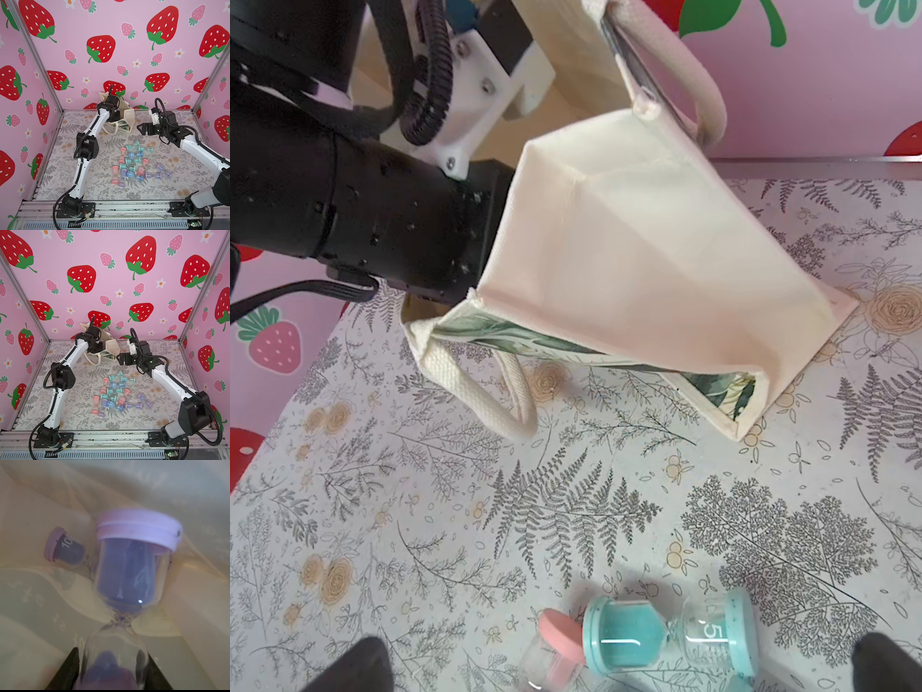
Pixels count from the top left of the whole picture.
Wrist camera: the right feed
**Question:** What does the arm have to do, in the gripper's frame, to bring its fingertips to the canvas bag seen at x=645, y=258?
**Answer:** right 1.0 cm; up 4.6 cm; forward 15.7 cm

